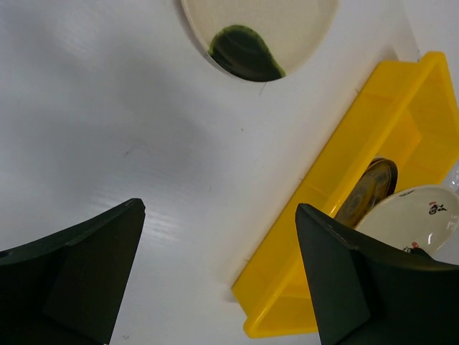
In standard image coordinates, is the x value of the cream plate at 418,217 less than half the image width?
No.
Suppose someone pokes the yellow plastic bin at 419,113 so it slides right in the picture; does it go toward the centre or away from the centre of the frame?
Away from the centre.
